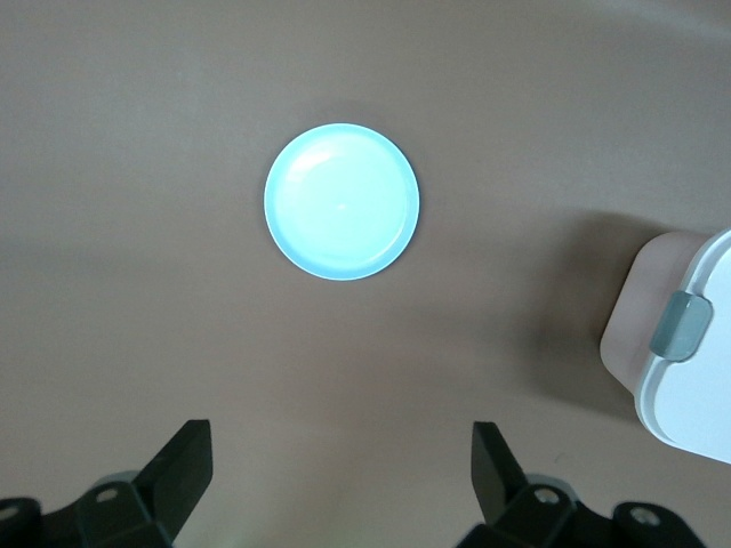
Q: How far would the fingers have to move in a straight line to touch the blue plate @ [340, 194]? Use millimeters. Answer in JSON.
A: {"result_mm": 407}
